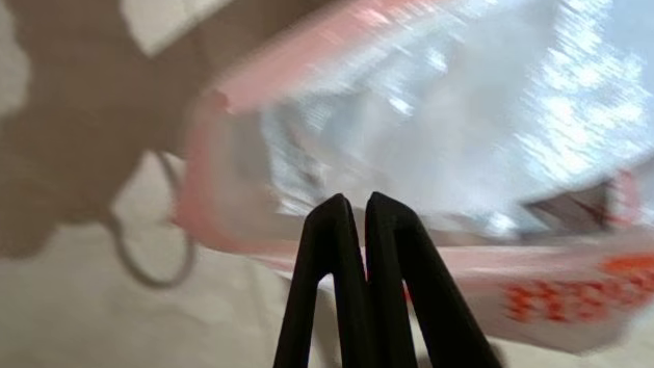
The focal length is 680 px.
| point (232, 326) z distance from camera | 24.2 inches. |
| depth to point (25, 362) | 23.6 inches. |
| Euclidean distance point (159, 253) to point (644, 246) | 16.6 inches. |
| straight-line distance point (267, 329) to point (25, 362) | 8.9 inches. |
| point (159, 253) camera distance | 23.2 inches. |
| camera-to-point (21, 62) distance | 21.6 inches. |
